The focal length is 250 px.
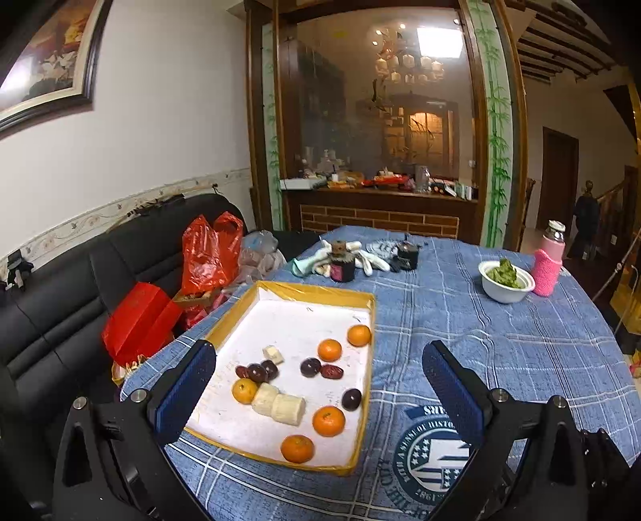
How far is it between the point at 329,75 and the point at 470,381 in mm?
1778

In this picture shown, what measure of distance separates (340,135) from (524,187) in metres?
1.18

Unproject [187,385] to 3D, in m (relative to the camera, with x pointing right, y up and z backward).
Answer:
(-0.050, -0.044, -0.076)

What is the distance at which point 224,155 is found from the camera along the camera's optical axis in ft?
5.28

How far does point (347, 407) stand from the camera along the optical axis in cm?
26.2

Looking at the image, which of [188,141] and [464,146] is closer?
[464,146]

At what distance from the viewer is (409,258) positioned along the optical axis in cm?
58.7

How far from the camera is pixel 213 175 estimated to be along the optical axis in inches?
61.14

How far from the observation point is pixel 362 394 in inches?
11.03

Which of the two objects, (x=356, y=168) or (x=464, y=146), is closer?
(x=464, y=146)

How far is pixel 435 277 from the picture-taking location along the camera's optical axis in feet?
1.80

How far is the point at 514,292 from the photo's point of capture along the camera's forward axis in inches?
15.59

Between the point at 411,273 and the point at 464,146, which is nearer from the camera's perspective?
the point at 411,273

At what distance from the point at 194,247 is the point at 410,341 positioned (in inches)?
34.93

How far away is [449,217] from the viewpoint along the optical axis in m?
1.19

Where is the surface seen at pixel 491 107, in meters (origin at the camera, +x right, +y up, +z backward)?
(0.985, 0.933, -0.920)

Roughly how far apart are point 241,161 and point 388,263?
5.530ft
